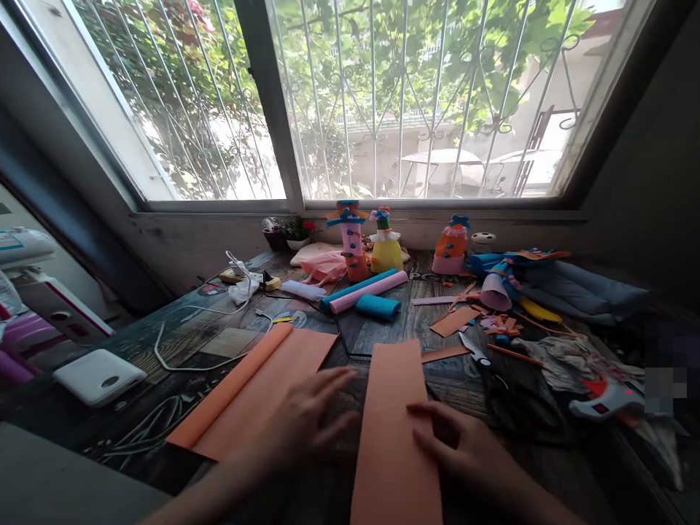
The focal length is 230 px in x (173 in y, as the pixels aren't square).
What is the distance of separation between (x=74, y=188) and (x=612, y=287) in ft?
7.075

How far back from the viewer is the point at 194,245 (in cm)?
132.3

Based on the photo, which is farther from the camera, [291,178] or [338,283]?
[291,178]

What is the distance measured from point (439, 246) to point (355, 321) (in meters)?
0.356

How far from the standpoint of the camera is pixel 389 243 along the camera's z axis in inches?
25.47

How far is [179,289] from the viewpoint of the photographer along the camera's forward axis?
1617 millimetres

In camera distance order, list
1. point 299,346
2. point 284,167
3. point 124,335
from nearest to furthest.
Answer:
point 299,346, point 124,335, point 284,167

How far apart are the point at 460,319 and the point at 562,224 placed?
22.40 inches

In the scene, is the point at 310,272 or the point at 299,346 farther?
the point at 310,272

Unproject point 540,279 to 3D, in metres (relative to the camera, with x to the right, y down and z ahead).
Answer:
(0.485, 0.056, 0.559)

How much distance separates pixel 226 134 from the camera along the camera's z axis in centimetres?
238.7

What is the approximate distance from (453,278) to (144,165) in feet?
5.511

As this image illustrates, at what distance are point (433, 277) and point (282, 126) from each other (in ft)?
2.598

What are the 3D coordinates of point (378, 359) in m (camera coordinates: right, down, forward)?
(0.046, 0.206, 0.366)

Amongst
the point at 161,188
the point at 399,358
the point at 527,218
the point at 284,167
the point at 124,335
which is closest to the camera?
the point at 399,358

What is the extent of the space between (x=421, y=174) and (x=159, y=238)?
3.404 m

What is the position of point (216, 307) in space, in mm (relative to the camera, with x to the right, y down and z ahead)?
(-338, 152, 599)

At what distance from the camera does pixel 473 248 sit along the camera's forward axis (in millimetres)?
710

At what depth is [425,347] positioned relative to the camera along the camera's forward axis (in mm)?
421

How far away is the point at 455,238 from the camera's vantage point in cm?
60.0

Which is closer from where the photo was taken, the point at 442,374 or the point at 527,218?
the point at 442,374

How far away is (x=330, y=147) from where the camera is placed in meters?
3.470

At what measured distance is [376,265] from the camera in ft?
2.324
